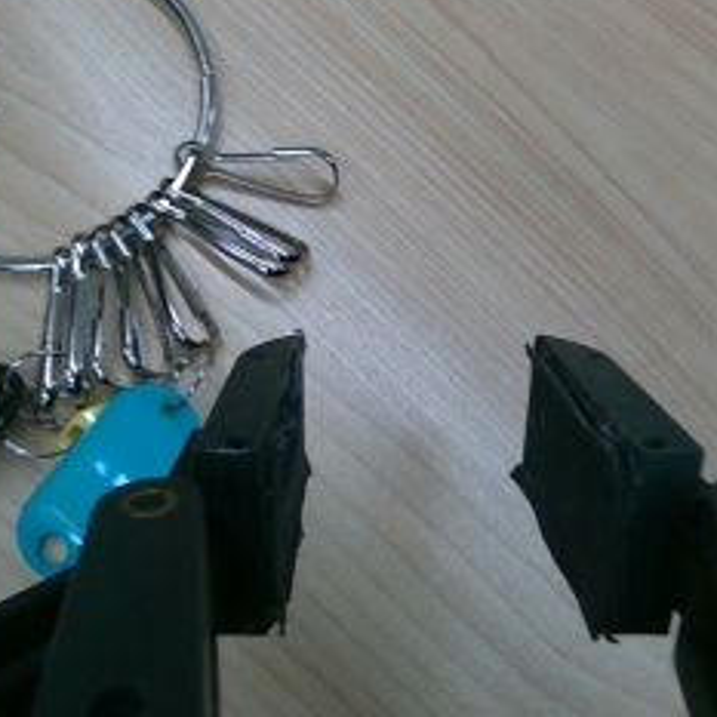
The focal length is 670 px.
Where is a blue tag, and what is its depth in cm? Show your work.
Pixel: (130, 447)
Endpoints: (25, 552), (180, 398)
Size in pixels = sqrt((180 - 25)^2 + (552 - 398)^2) = 218 px
Physical size ≈ 4.1 cm
Depth = focal length * physical size / size in pixels = 670 * 4.1 / 218 = 12.6 cm
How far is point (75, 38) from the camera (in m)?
0.165
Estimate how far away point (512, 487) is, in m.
0.152
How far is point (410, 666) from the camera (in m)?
0.143
